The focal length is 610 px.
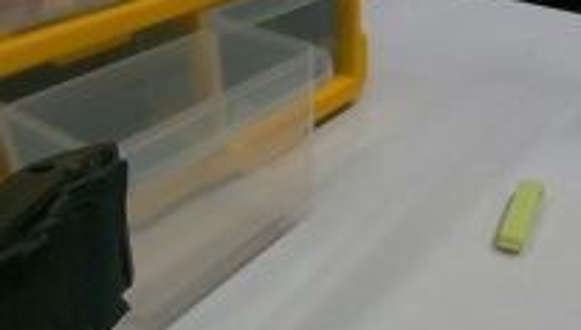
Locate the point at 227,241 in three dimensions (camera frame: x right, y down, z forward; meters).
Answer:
(-0.028, 0.035, 0.287)

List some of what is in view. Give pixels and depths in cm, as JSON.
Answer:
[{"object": "pulled-out drawer", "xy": [170, 128], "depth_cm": 22.7}]

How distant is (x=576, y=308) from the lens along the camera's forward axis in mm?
273

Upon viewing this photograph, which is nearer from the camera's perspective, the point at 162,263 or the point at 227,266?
the point at 162,263

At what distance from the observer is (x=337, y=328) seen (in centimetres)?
27.8

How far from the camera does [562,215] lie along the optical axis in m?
0.331

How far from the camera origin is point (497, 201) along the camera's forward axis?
0.346m

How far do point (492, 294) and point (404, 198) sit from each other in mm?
87

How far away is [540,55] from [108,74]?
38.5cm

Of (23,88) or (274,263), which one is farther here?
(274,263)

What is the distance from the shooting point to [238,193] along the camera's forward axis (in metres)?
0.279

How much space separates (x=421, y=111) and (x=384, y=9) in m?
0.231

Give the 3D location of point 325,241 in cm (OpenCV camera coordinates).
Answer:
(2.0, 4.1, 33.0)

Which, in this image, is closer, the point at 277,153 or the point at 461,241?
the point at 277,153

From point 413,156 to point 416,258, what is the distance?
9.8 centimetres

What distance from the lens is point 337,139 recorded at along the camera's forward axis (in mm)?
418

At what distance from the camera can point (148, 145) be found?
0.726 ft

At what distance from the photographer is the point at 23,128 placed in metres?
0.243
